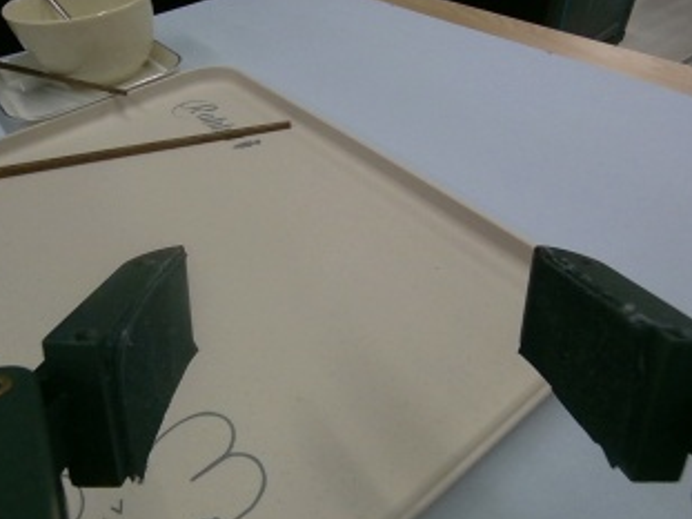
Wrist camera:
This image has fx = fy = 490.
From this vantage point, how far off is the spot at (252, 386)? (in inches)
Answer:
8.0 in.
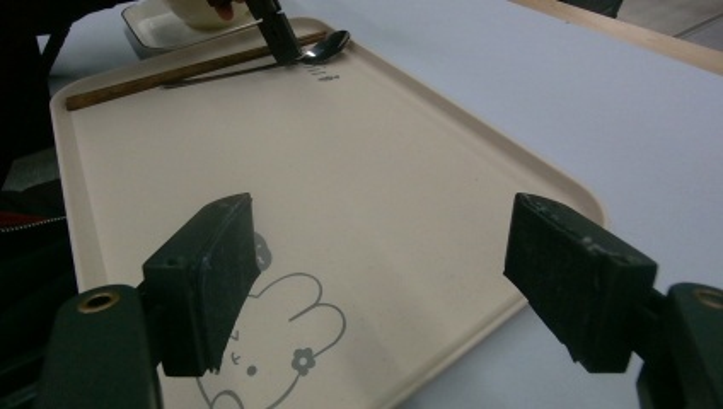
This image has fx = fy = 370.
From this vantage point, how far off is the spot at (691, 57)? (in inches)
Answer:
14.7 in.
